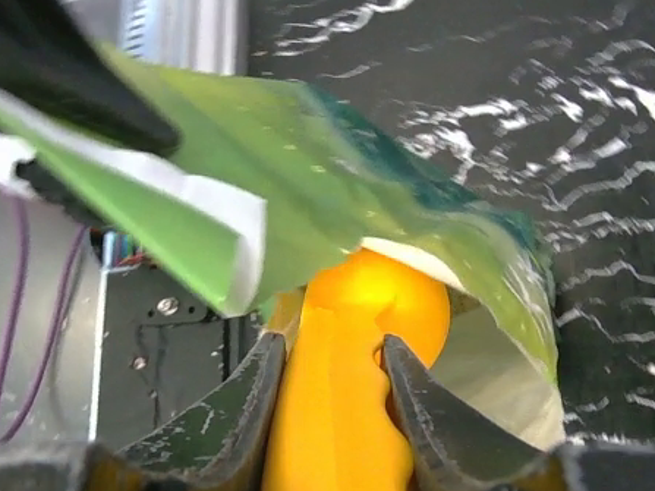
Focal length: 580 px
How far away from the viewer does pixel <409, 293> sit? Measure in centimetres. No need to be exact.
17 centimetres
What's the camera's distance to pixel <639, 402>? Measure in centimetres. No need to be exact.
33 centimetres
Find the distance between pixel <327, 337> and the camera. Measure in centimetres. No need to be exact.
13 centimetres
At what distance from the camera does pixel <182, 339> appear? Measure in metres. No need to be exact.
0.47 metres
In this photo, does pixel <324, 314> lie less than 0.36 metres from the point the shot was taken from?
yes
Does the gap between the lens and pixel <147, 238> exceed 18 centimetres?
no
